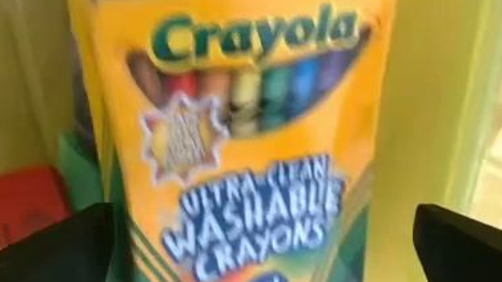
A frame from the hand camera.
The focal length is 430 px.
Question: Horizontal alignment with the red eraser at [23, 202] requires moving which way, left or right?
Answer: left

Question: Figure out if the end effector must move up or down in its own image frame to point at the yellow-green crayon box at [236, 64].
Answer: up

